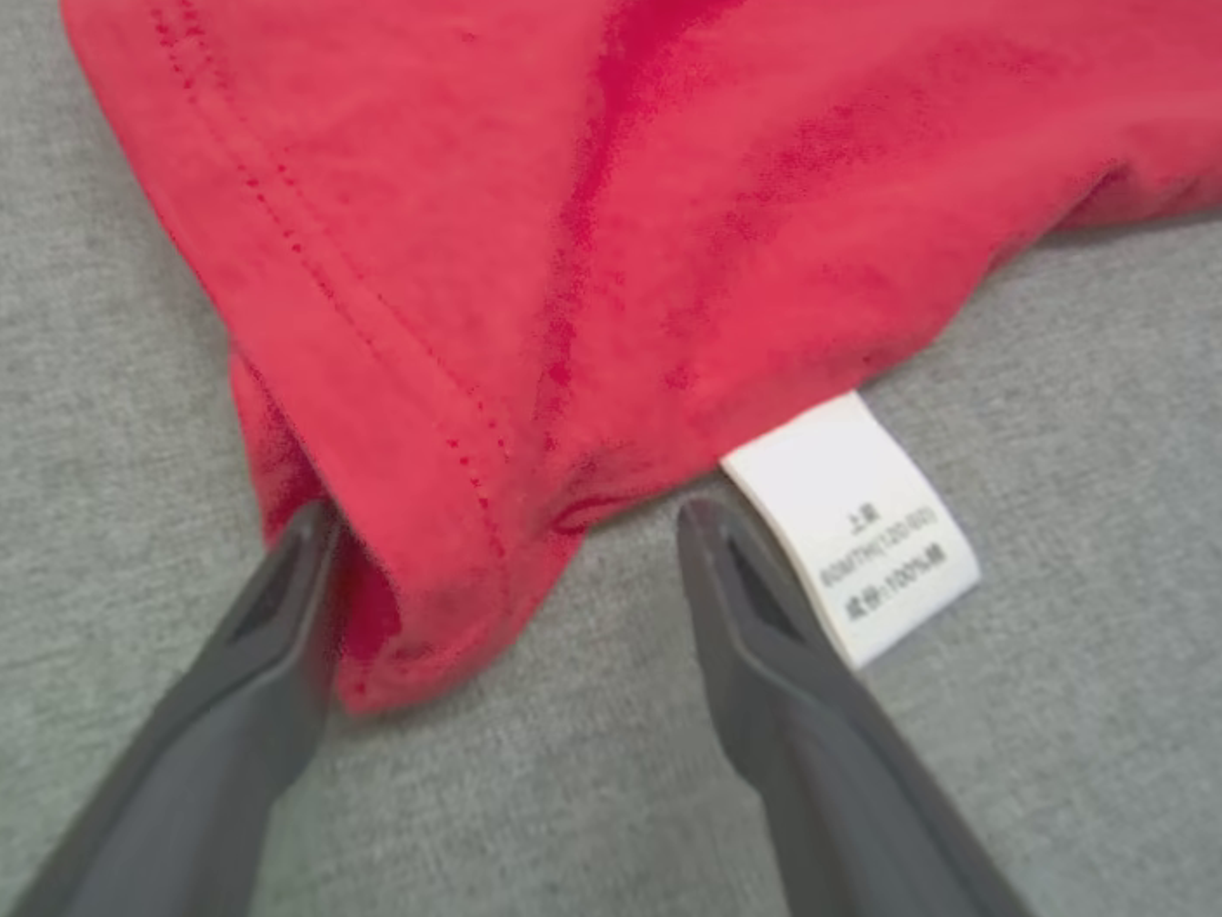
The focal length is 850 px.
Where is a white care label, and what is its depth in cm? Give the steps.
Pixel: (856, 527)
Opposite edges: (788, 424), (921, 623)
Apparent size = sqrt((921 - 788)^2 + (623 - 424)^2) = 239 px
True size ≈ 3.2 cm
Distance from the camera = focal length * true size / apparent size = 850 * 3.2 / 239 = 11.4 cm
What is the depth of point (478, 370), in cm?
10.7
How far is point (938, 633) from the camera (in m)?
0.111
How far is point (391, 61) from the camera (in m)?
0.134
